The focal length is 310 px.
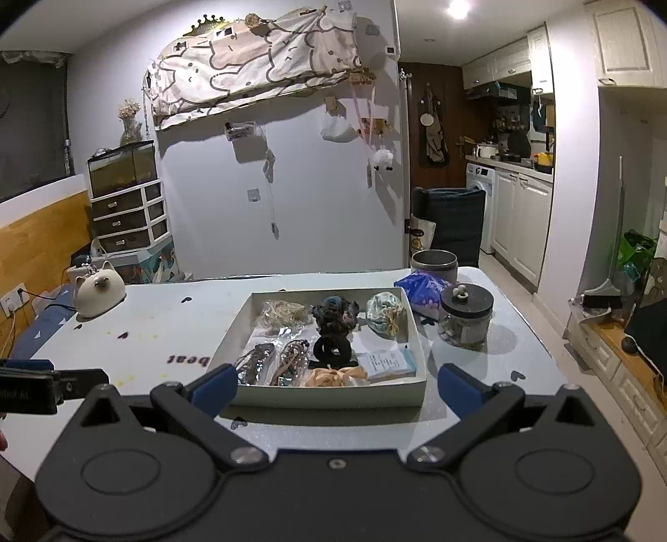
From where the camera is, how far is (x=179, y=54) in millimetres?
974

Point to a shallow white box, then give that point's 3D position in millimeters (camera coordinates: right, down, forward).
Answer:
[334, 396], at (-8, 142, 397)

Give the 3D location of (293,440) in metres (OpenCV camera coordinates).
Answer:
(-0.061, 0.199, 0.372)

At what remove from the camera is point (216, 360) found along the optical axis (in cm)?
46.1

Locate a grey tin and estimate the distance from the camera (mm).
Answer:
(434, 263), 747 mm

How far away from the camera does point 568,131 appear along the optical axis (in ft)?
4.15

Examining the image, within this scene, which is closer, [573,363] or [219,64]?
[219,64]

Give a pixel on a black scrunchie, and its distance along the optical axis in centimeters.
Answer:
(332, 348), 49.7 centimeters

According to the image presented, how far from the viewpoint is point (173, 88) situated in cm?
103.6

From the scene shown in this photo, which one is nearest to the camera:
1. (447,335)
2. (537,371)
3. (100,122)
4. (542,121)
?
(537,371)

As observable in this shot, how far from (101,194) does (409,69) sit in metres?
3.11

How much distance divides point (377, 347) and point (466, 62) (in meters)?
3.32

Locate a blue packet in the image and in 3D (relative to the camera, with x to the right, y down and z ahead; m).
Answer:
[421, 292], at (0.162, 0.005, 0.603)

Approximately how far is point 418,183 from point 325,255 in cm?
228.7

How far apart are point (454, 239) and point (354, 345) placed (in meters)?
1.12

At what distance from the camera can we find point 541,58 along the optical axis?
127.9 centimetres

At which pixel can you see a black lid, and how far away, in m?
(465, 315), 0.486 m

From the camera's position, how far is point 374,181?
4.232 feet

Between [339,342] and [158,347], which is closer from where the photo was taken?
[339,342]

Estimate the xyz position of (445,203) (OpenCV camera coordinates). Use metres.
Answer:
(0.498, -0.408, 1.371)

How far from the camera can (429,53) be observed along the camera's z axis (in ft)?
7.49

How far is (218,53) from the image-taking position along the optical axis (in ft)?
3.25
